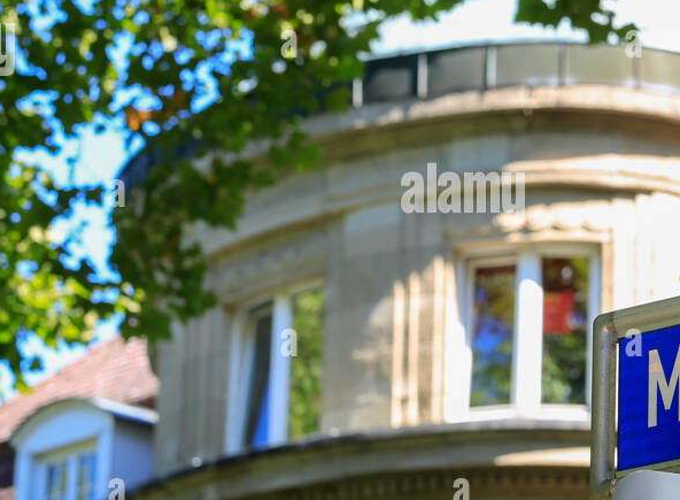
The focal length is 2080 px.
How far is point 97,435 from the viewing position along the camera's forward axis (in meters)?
26.0

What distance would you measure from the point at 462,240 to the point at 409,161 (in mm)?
1113

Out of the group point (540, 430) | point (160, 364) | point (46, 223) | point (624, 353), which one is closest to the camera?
point (624, 353)

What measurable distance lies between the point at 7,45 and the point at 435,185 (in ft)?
19.7

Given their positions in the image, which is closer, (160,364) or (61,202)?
(61,202)

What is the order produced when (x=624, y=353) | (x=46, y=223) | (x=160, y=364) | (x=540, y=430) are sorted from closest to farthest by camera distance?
(x=624, y=353)
(x=46, y=223)
(x=540, y=430)
(x=160, y=364)

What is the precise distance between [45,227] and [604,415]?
40.2 ft

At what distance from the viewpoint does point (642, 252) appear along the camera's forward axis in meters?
20.6

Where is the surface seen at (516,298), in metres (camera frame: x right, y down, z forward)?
(1.76, 0.48, 20.75)

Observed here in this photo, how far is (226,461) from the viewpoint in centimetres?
2087

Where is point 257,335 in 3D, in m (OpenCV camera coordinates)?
(-0.88, 0.91, 22.48)

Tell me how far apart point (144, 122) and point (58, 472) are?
11467 millimetres

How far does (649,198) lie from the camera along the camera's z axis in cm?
2090

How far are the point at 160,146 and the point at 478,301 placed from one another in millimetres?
5889

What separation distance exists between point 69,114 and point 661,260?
7.48 meters

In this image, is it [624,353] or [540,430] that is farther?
[540,430]

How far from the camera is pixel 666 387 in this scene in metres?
3.95

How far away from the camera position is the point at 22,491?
88.4 feet

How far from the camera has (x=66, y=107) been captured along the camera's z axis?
50.2 feet

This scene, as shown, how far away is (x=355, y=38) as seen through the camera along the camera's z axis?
52.2ft

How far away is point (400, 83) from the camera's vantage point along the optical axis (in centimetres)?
2166

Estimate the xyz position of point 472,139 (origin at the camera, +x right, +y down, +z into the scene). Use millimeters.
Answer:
(1354, -1126, 21253)

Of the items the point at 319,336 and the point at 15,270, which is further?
the point at 319,336
